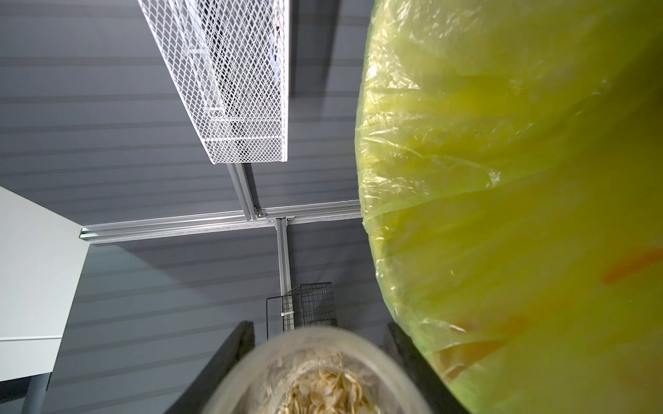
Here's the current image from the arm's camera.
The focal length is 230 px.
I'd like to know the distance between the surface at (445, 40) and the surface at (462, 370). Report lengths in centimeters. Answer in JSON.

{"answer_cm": 18.1}

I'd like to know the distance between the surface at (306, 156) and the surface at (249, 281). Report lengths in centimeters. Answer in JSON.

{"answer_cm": 38.0}

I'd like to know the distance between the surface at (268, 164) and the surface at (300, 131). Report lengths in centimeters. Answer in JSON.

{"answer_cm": 12.0}

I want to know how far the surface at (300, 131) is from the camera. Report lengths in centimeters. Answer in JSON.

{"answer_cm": 47.6}

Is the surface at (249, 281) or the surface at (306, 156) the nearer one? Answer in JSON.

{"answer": "surface at (306, 156)"}

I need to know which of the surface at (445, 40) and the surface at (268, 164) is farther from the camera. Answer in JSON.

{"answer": "surface at (268, 164)"}

